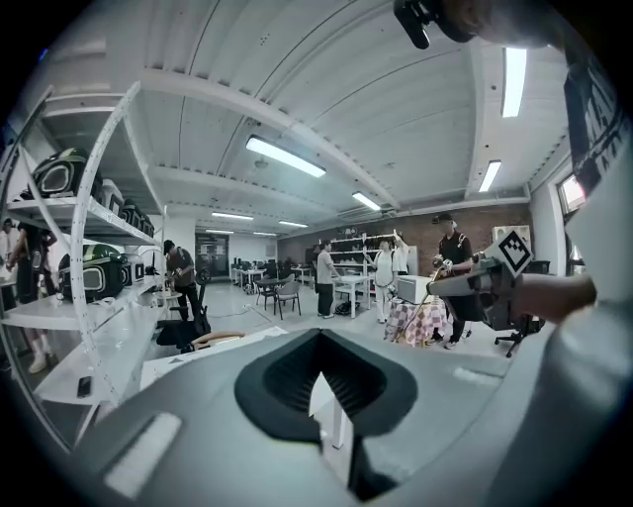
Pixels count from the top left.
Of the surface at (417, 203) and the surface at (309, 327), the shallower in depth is the surface at (309, 327).
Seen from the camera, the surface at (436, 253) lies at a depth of three hundred fifty-one centimetres.
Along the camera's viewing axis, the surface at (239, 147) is one hundred eighty-one centimetres out.
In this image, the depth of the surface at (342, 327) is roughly two hundred forty-six centimetres.
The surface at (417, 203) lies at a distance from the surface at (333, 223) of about two hundred eighty-four centimetres.
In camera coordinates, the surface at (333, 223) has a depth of five hundred thirty-four centimetres.
